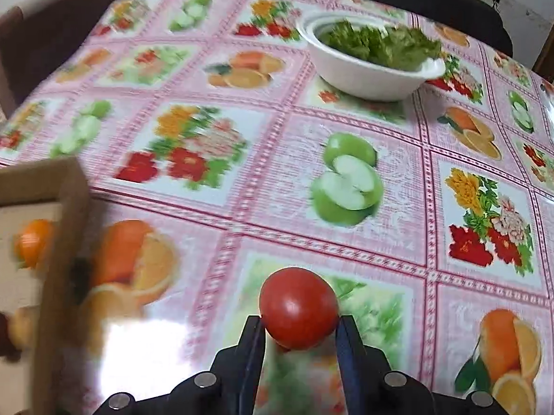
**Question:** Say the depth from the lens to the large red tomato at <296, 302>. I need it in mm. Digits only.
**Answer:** 110

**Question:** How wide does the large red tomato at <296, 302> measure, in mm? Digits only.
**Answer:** 30

